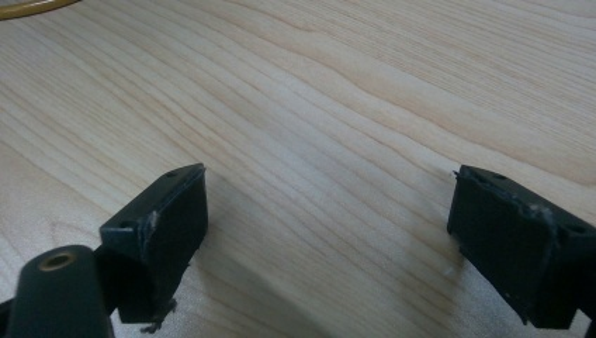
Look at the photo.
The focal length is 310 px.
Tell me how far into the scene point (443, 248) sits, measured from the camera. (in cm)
Roughly 12.2 cm.

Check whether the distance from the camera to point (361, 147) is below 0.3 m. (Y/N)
Y.

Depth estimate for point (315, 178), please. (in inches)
Roughly 5.3 in.

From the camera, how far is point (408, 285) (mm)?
Roughly 118 mm.

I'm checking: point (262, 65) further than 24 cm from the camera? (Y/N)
N.

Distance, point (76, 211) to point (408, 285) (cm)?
Roughly 14.2 cm.

